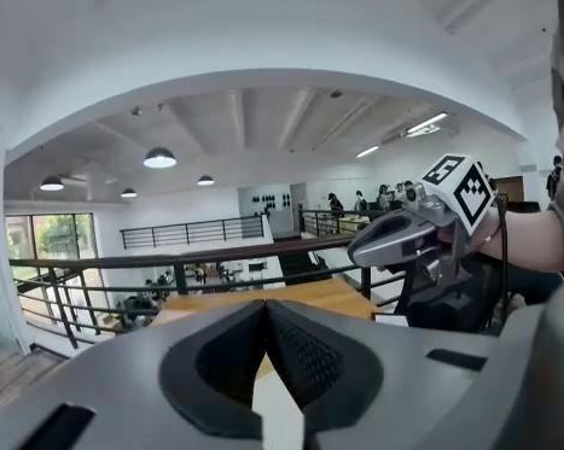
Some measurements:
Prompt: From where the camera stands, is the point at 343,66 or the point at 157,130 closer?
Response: the point at 343,66

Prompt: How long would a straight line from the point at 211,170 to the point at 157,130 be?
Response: about 2.77 m

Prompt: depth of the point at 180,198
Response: about 6.35 m

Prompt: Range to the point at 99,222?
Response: about 4.55 m

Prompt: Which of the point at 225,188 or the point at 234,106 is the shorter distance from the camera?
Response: the point at 234,106

